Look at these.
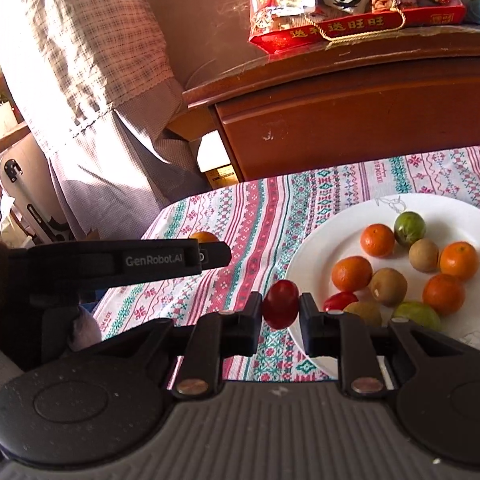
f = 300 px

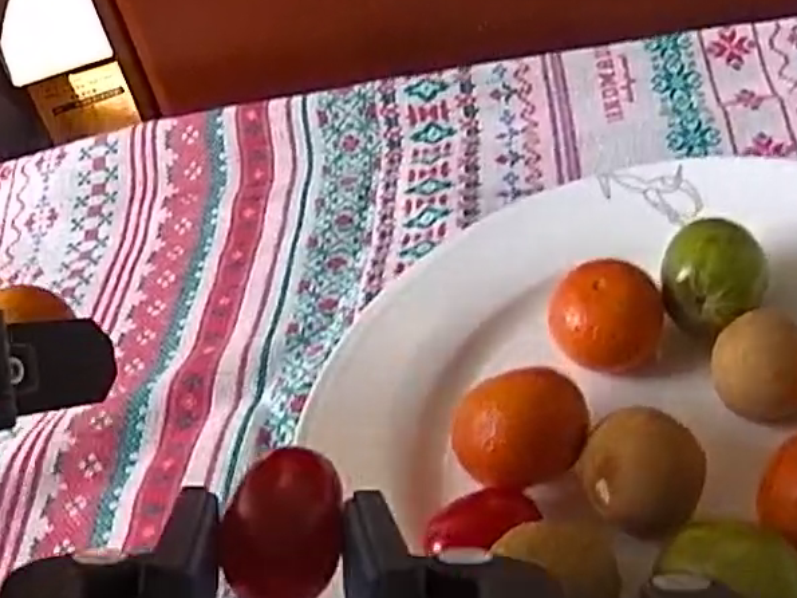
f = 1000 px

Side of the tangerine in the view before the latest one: right.
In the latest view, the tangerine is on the right.
